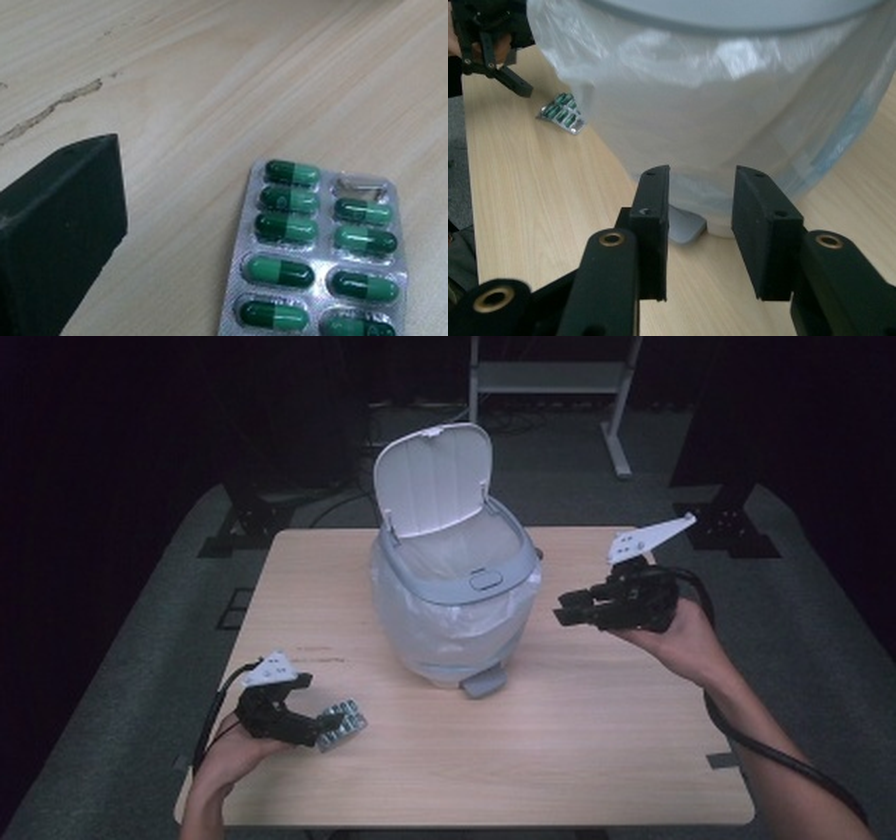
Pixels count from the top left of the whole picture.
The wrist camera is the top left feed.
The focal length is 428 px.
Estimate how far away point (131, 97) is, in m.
0.18
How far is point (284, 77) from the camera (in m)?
0.20
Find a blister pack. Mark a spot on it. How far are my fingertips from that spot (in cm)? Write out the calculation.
Where the fingertips would meet: at (321, 150), depth ≈ 11.4 cm
Blister pack: at (315, 270), depth ≈ 14.0 cm
Forward = object depth - fingertip depth = 14.0 - 11.4 = 2.6 cm
Right of the fingertips ≈ 0.0 cm
Down from the fingertips ≈ 4.1 cm
Straight-line distance = √(forward² + right² + down²) = √(2.6² + 0.0² + 4.1²) = 4.9 cm
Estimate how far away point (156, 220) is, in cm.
15.3
